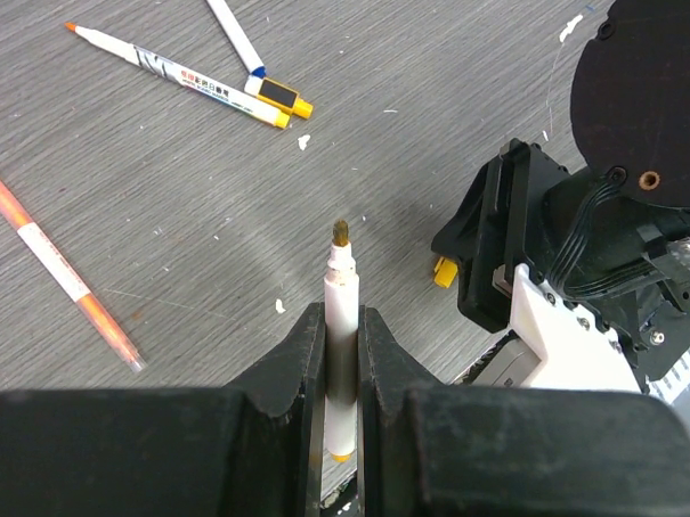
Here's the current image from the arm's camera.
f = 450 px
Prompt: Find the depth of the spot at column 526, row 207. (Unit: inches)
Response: That's 7.5 in.

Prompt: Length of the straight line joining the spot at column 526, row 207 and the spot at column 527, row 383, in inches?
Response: Just about 3.1 in.

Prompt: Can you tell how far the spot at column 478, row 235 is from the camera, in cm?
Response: Depth: 20.8 cm.

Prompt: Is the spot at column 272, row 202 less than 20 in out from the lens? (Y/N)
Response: Y

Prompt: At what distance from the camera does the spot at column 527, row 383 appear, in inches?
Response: Maybe 5.8 in.

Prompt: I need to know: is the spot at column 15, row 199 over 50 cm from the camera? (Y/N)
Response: N

